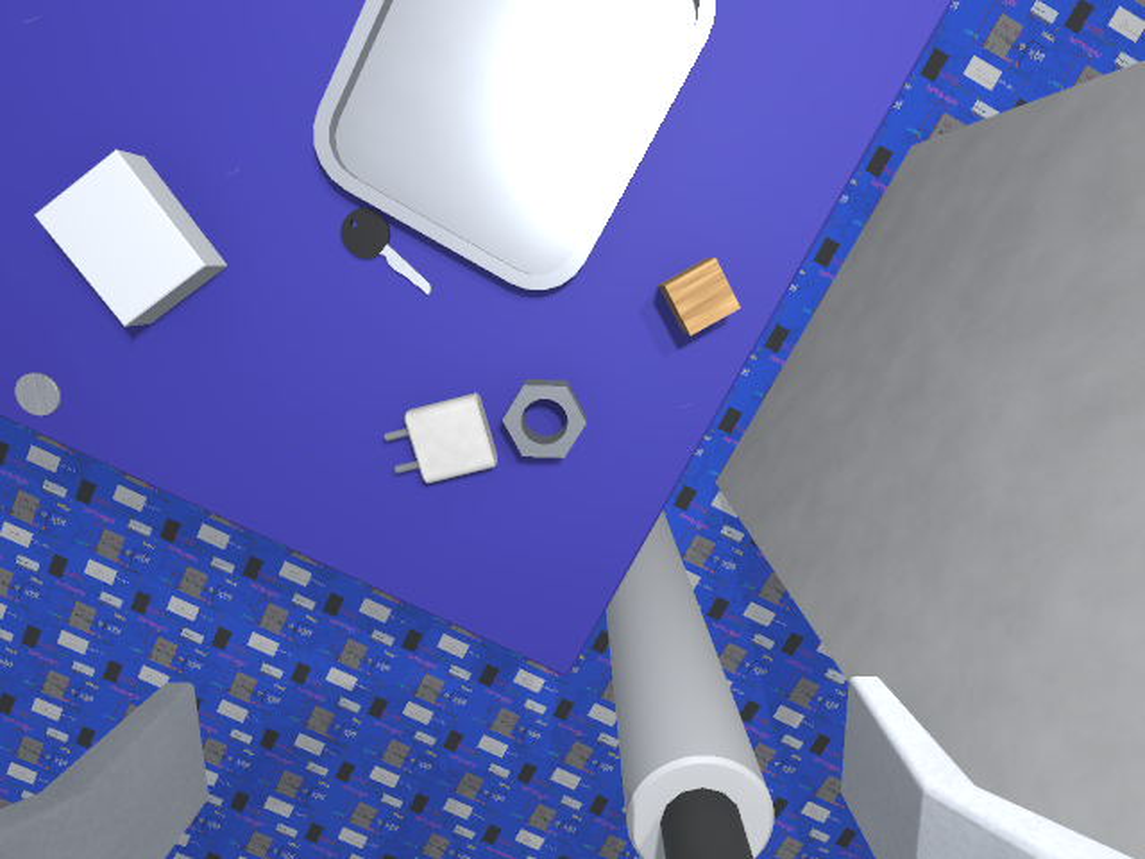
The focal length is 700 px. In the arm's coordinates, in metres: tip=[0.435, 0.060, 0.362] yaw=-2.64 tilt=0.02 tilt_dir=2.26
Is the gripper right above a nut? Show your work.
Nut: at (544, 442)
Going straight down, the gripper lands at: (557, 414)
Error right in the picture ≈ -0.007 m
Error up in the picture ≈ -0.012 m
Picture right, in the arm's axes = (cos(yaw), sin(yaw)) = (cos(-2.64), sin(-2.64)) = (-0.877, -0.481)
Picture up, in the arm's axes = (-sin(yaw), cos(yaw)) = (0.481, -0.877)
Move = error right · picture right + error up · picture up = -0.007 · (-0.877, -0.481) + (-0.012) · (0.481, -0.877) = (0.000, 0.014) m
Goal = tip + move = (0.435, 0.060) + (0.000, 0.014) = (0.435, 0.074) m
Distance to move = √(0.000² + 0.014²) = 0.014 m
Lined up (within 0.02 m)? 0.014 < 0.02, so yes
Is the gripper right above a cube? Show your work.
Cube: at (700, 296)
Going straight down, the gripper lands at: (557, 414)
Error right in the picture ≈ 0.073 m
Error up in the picture ≈ 0.064 m
Picture right, in the arm's axes = (cos(yaw), sin(yaw)) = (cos(-2.64), sin(-2.64)) = (-0.877, -0.481)
Picture up, in the arm's axes = (-sin(yaw), cos(yaw)) = (0.481, -0.877)
Move = error right · picture right + error up · picture up = 0.073 · (-0.877, -0.481) + 0.064 · (0.481, -0.877) = (-0.033, -0.091) m
Goal = tip + move = (0.435, 0.060) + (-0.033, -0.091) = (0.402, -0.031) m
Distance to move = √((-0.033)² + (-0.091)²) = 0.097 m
Lined up (within 0.02 m)? 0.097 ≥ 0.02, so no
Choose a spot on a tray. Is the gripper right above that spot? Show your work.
Tray: at (505, 119)
Going straight down, the gripper lands at: (557, 414)
Error right in the picture ≈ -0.023 m
Error up in the picture ≈ 0.153 m
Picture right, in the arm's axes = (cos(yaw), sin(yaw)) = (cos(-2.64), sin(-2.64)) = (-0.877, -0.481)
Picture up, in the arm's axes = (-sin(yaw), cos(yaw)) = (0.481, -0.877)
Move = error right · picture right + error up · picture up = -0.023 · (-0.877, -0.481) + 0.153 · (0.481, -0.877) = (0.094, -0.123) m
Goal = tip + move = (0.435, 0.060) + (0.094, -0.123) = (0.529, -0.063) m
Distance to move = √(0.094² + (-0.123)²) = 0.155 m
Lined up (within 0.02 m)? 0.155 ≥ 0.02, so no
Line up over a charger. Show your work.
Charger: at (448, 439)
Going straight down, the gripper lands at: (557, 414)
Error right in the picture ≈ -0.059 m
Error up in the picture ≈ -0.010 m
Picture right, in the arm's axes = (cos(yaw), sin(yaw)) = (cos(-2.64), sin(-2.64)) = (-0.877, -0.481)
Picture up, in the arm's axes = (-sin(yaw), cos(yaw)) = (0.481, -0.877)
Move = error right · picture right + error up · picture up = -0.059 · (-0.877, -0.481) + (-0.010) · (0.481, -0.877) = (0.047, 0.037) m
Goal = tip + move = (0.435, 0.060) + (0.047, 0.037) = (0.482, 0.097) m
Distance to move = √(0.047² + 0.037²) = 0.060 m
Lined up already (within 0.02 m)? 0.060 ≥ 0.02, so no
